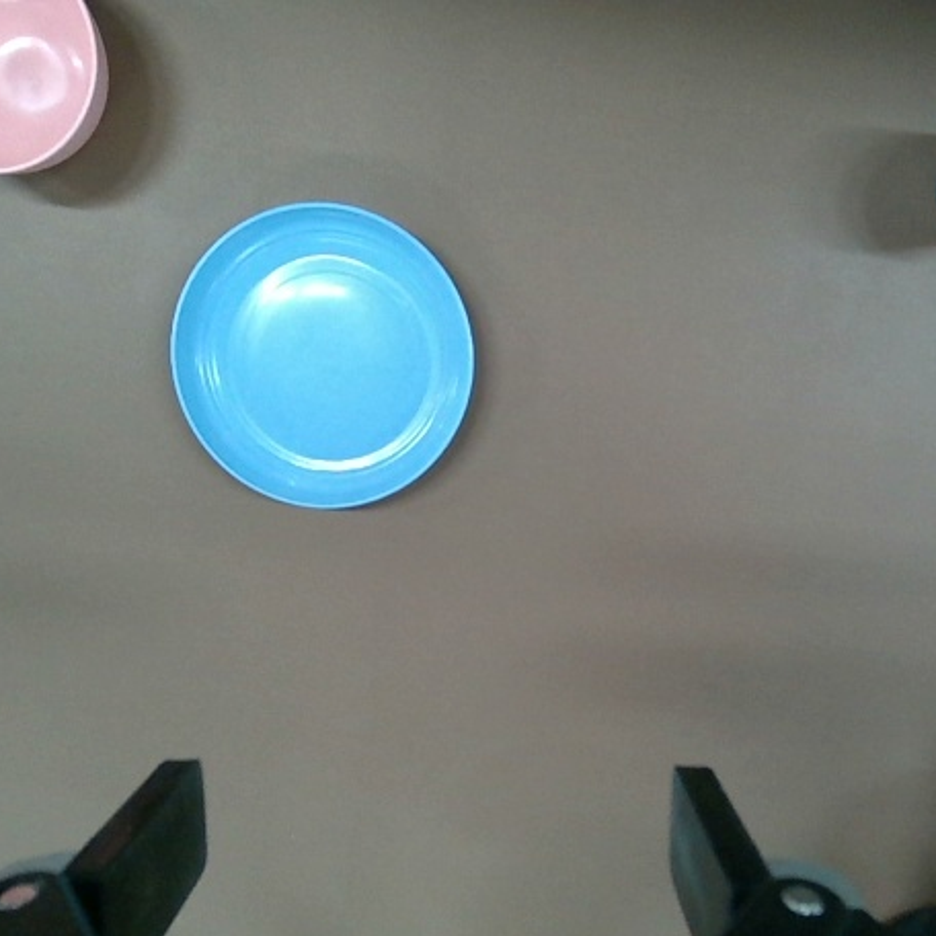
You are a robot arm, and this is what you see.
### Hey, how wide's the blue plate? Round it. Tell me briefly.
The estimated width of the blue plate is 20 cm.

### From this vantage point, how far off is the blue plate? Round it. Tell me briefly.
The distance between the lens and the blue plate is 54 cm.

